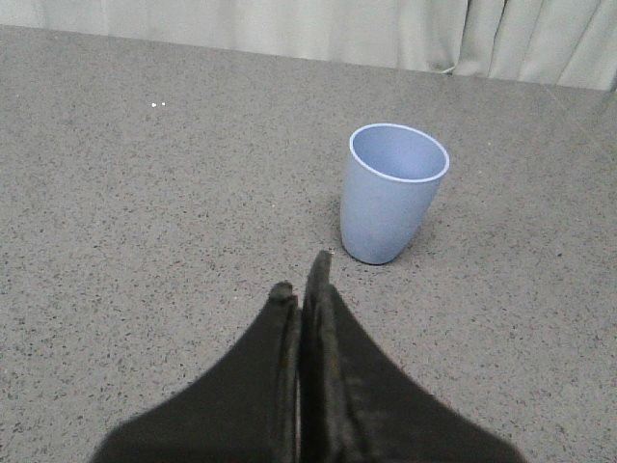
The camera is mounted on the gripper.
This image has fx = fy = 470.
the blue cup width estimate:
68 millimeters
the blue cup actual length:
118 millimeters
